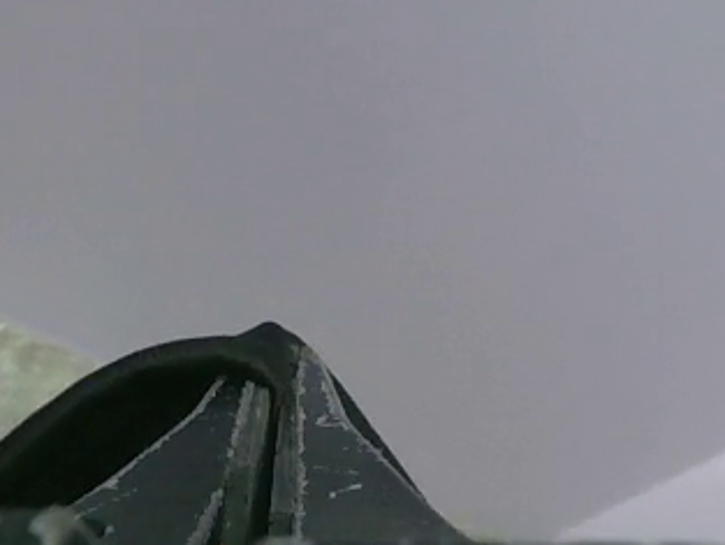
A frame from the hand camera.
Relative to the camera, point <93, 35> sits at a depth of 21.1 inches.
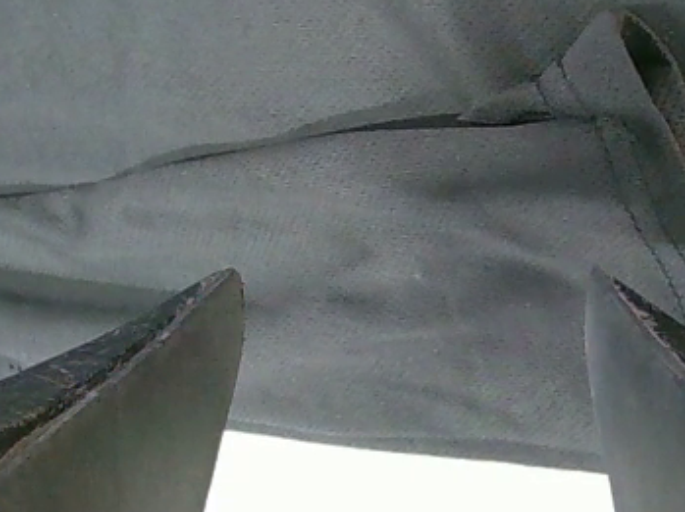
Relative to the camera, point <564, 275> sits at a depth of 7.3 inches.
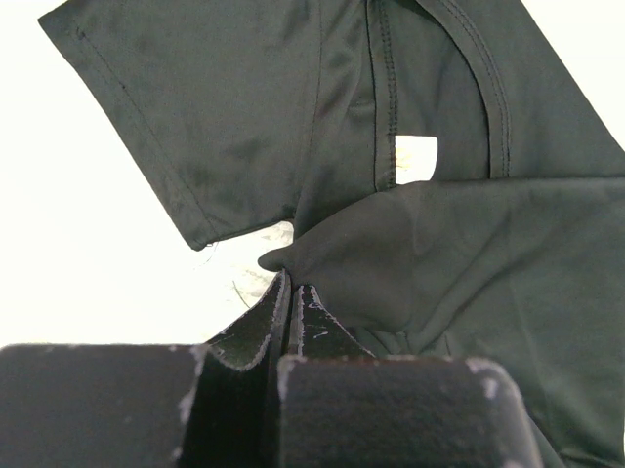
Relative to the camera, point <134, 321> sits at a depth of 9.7 inches.
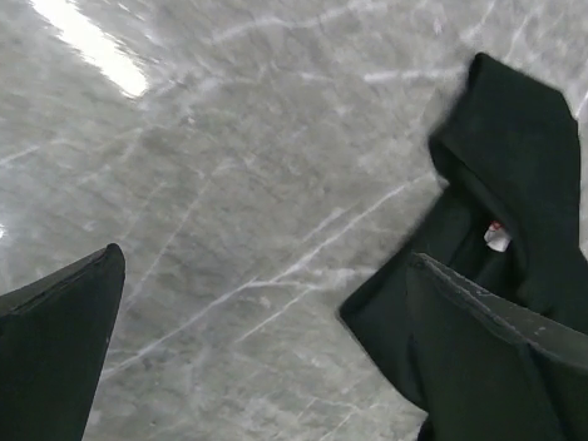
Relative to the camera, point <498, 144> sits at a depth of 12.9 inches.
